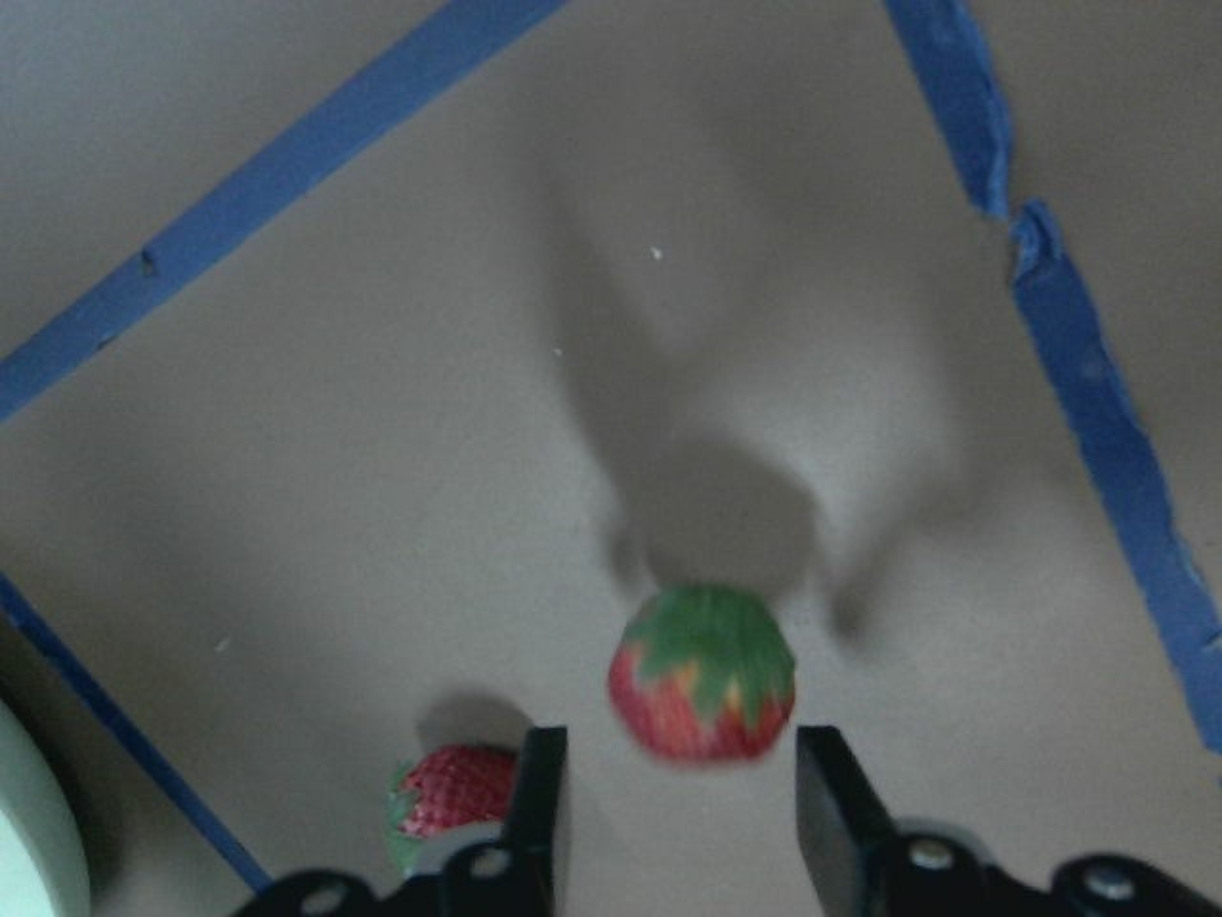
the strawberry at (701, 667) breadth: 1.3 in.
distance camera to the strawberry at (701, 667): 5.8 in.
